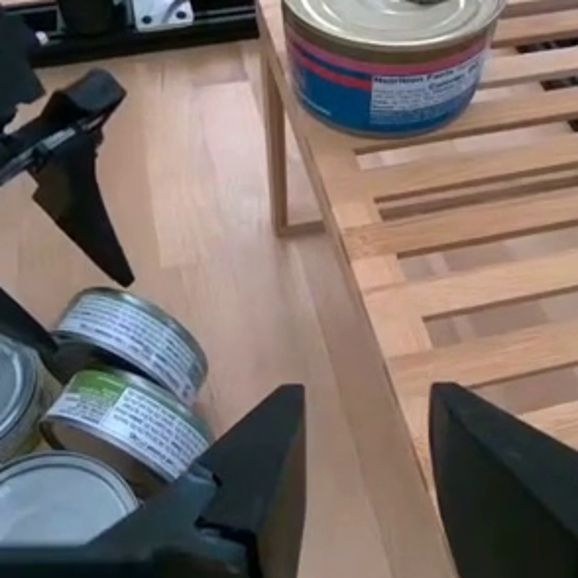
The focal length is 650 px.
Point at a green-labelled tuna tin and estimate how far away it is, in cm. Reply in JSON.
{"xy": [116, 421], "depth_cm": 27.9}
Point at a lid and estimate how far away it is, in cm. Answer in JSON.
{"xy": [56, 496], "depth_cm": 27.2}
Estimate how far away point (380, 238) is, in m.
0.227
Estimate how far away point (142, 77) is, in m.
0.556
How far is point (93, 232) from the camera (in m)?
0.338
